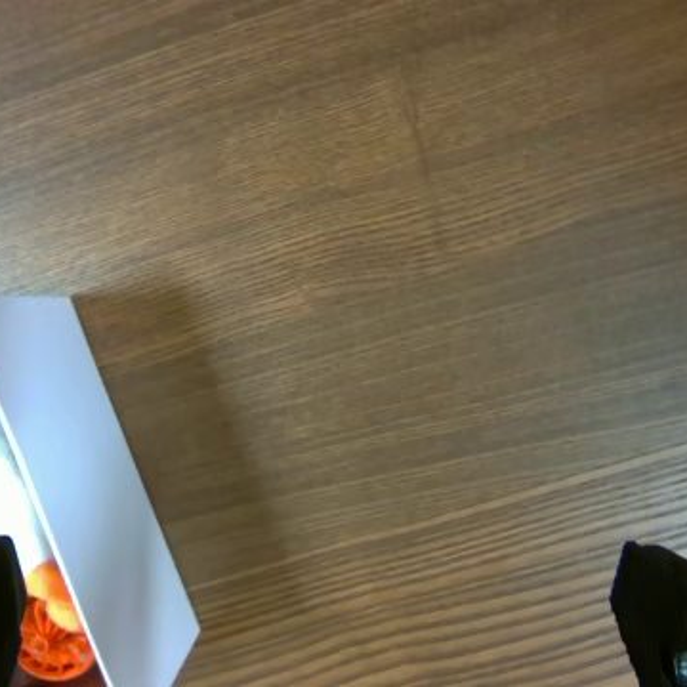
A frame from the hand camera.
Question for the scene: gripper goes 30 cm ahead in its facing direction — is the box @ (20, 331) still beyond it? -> No
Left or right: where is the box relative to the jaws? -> left
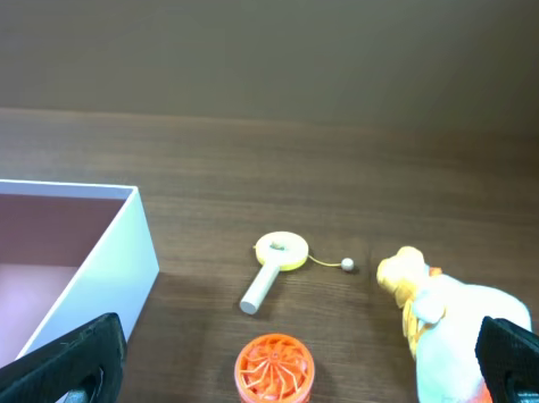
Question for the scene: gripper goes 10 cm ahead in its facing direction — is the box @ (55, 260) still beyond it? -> Yes
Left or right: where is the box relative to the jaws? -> left
